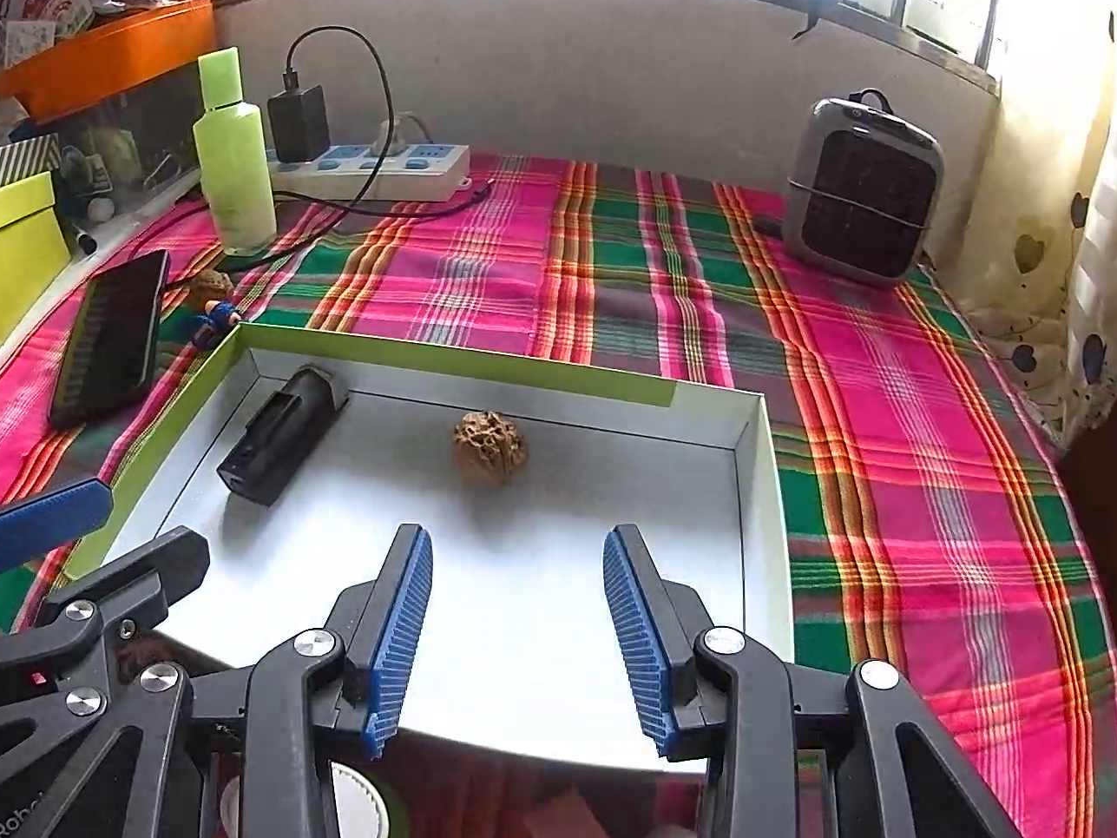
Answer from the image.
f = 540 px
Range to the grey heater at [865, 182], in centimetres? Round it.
approximately 29 centimetres
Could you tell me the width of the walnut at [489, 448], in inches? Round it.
approximately 1 inch
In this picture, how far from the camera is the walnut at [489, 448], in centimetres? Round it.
approximately 20 centimetres
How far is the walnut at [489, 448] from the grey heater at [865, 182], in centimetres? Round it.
approximately 32 centimetres
